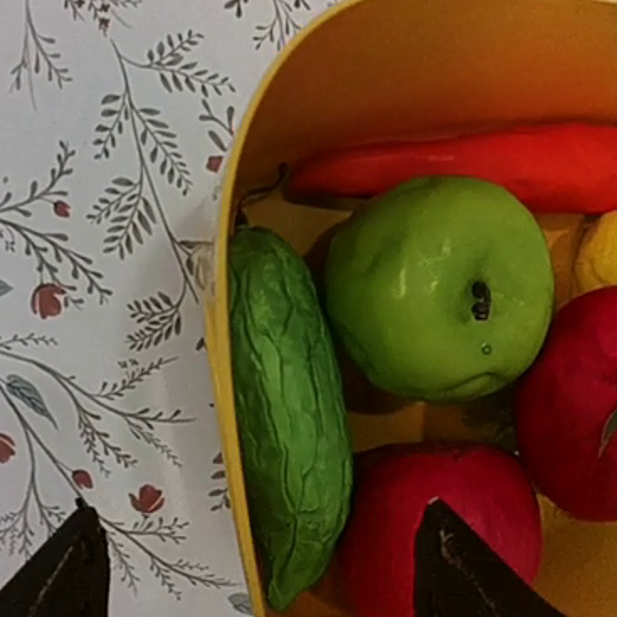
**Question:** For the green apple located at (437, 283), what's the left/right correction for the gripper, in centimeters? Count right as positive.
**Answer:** 5.0

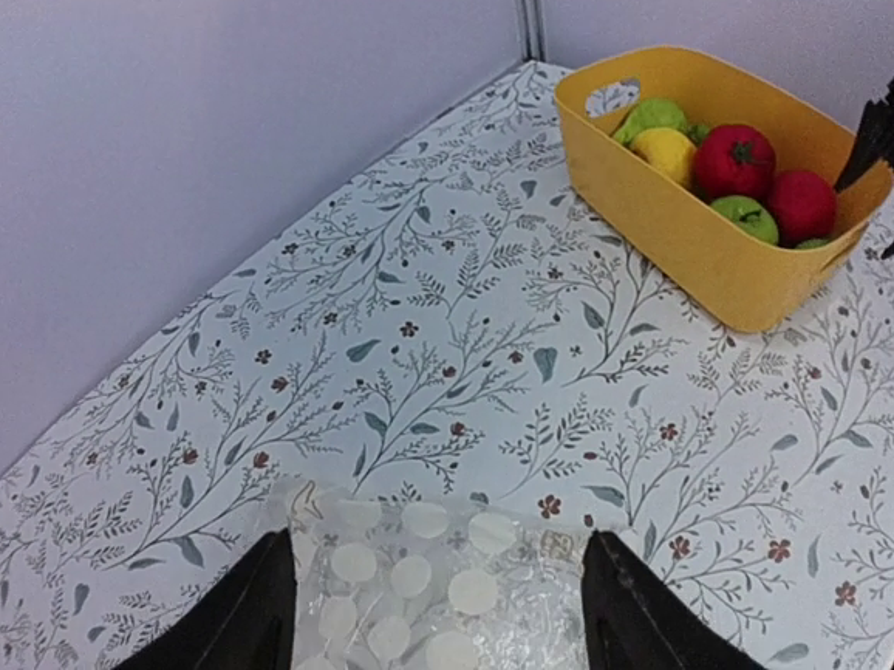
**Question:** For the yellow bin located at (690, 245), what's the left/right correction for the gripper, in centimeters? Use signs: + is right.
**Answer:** 19.6

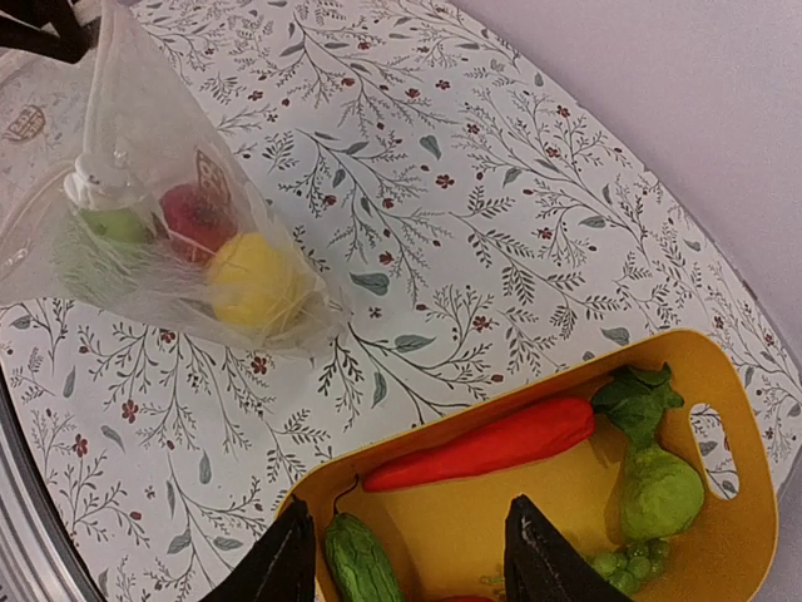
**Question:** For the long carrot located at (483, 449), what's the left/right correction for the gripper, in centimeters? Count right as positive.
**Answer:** 5.5

